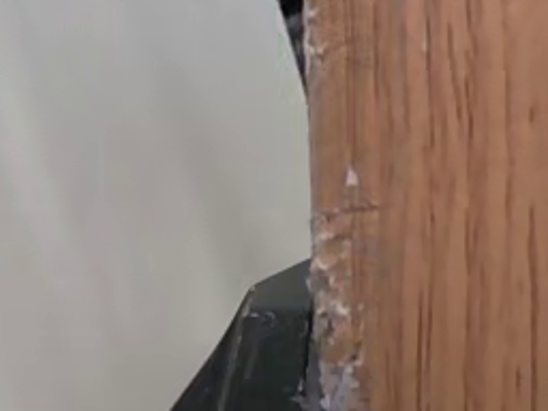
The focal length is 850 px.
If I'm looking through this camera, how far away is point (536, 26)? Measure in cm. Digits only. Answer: 6.1
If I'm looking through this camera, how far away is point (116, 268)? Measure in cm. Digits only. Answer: 26.0
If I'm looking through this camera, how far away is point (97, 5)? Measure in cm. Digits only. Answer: 30.8
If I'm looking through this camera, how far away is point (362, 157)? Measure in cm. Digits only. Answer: 6.3
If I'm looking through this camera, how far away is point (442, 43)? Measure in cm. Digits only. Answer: 6.2
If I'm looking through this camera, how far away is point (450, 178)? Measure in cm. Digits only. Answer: 6.1
